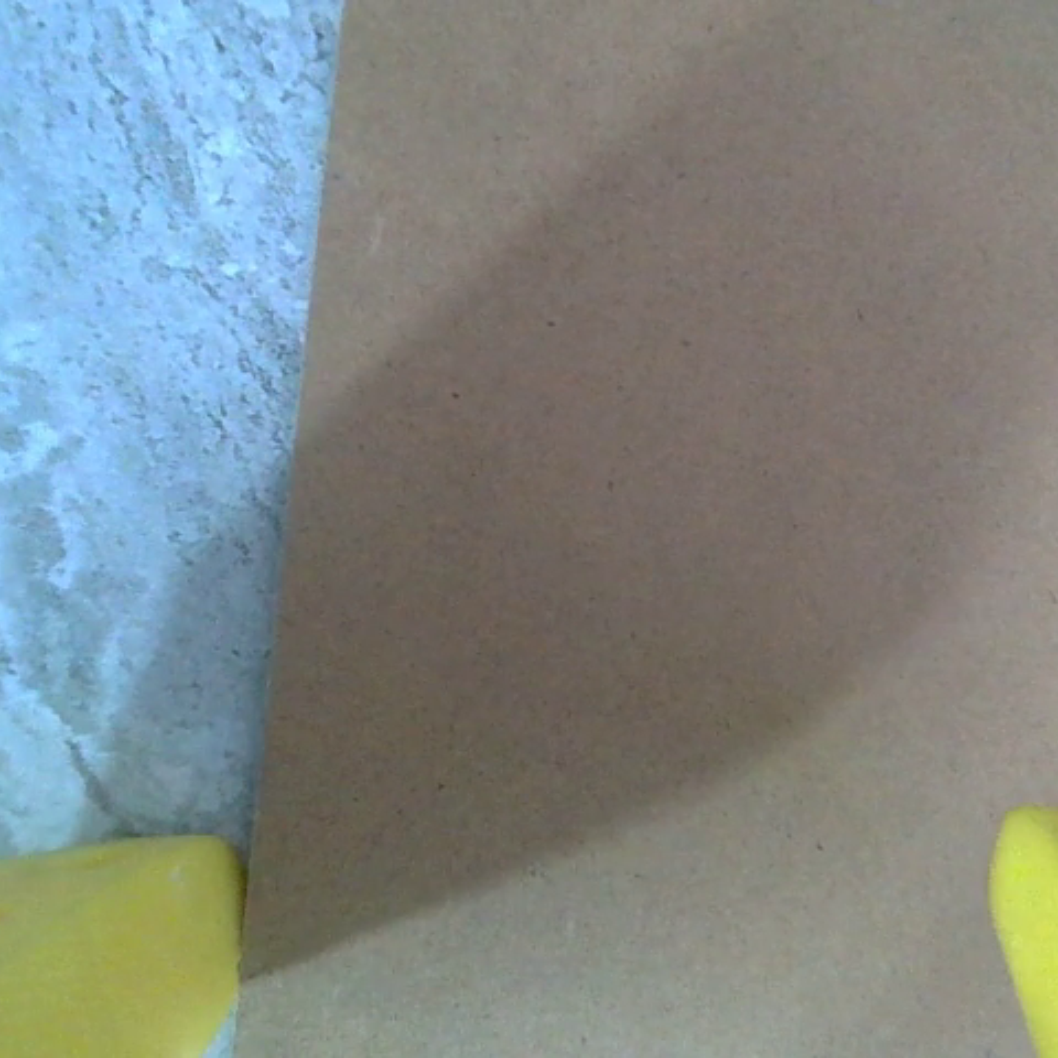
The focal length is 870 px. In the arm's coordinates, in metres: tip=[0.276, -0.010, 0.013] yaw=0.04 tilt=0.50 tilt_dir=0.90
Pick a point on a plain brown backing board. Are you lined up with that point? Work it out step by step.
Plain brown backing board: at (790, 468)
Spot straight below the gripper: (604, 855)
Error right in the image ≈ 0.021 m
Error up in the image ≈ 0.041 m
Image right, in the arm's axes = (cos(yaw), sin(yaw)) = (cos(0.04), sin(0.04)) = (0.999, 0.040)
Image up, in the arm's axes = (-sin(yaw), cos(yaw)) = (-0.040, 0.999)
Move = error right × image right + error up × image up = 0.021 × (0.999, 0.040) + 0.041 × (-0.040, 0.999) = (0.019, 0.042) m
New position = tip + move = (0.276, -0.010) + (0.019, 0.042) = (0.295, 0.032) m
Distance to move = √(0.019² + 0.042²) = 0.046 m
Lined up (within 0.02 m)? 0.046 ≥ 0.02, so no
